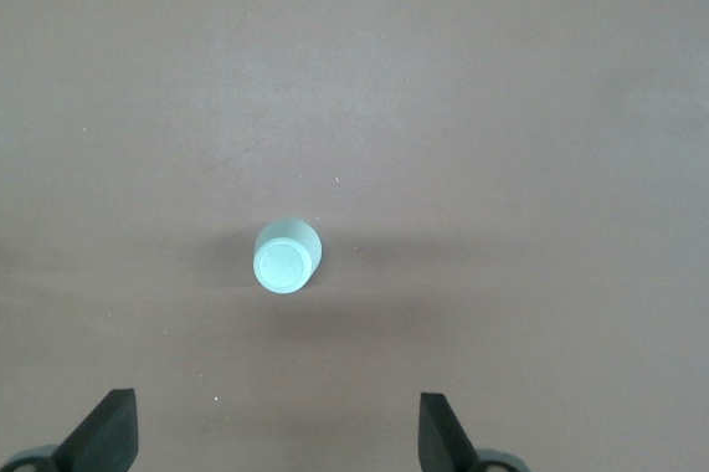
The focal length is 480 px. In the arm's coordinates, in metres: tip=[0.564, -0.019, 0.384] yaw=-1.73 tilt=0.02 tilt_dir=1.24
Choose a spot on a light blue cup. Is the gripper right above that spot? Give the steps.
Light blue cup: at (288, 251)
Where the gripper would land: (307, 255)
Offset right in the image ≈ -0.017 m
Offset up in the image ≈ 0.005 m
Image right, in the arm's axes = (cos(yaw), sin(yaw)) = (cos(-1.73), sin(-1.73)) = (-0.159, -0.987)
Image up, in the arm's axes = (-sin(yaw), cos(yaw)) = (0.987, -0.159)
Move = offset right × image right + offset up × image up = -0.017 × (-0.159, -0.987) + 0.005 × (0.987, -0.159) = (0.008, 0.016) m
Goal = tip + move = (0.564, -0.019) + (0.008, 0.016) = (0.572, -0.003) m
Length of the move = √(0.008² + 0.016²) = 0.018 m
Lined up (within 0.02 m)? 0.018 < 0.02, so yes
